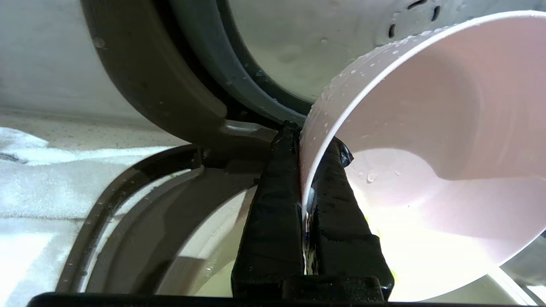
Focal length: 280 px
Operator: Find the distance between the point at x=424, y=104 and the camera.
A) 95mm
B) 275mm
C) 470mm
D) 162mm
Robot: D
